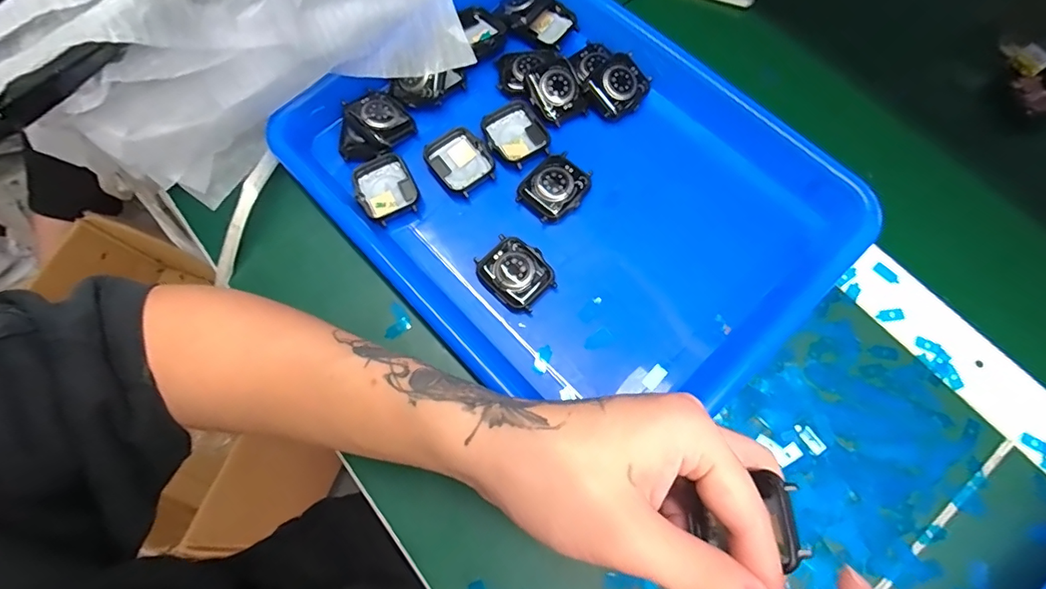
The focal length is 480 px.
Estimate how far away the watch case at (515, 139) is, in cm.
33.2
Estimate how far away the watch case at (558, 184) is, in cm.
32.1
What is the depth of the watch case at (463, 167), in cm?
32.8
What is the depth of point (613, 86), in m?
0.333
